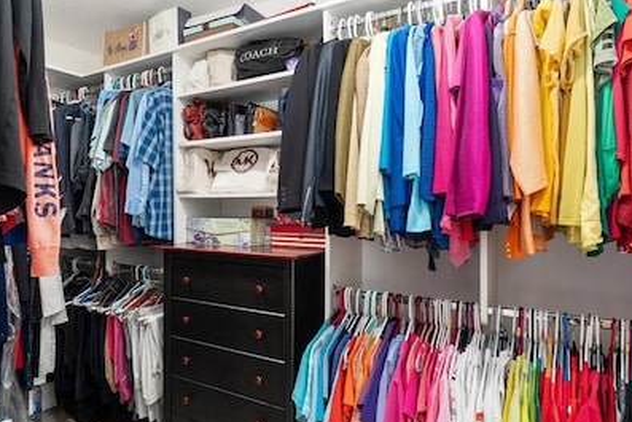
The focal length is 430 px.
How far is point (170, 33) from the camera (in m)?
2.46
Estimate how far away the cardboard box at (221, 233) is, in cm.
224.8
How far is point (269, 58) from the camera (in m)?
2.07
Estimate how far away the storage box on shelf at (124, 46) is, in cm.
267.3
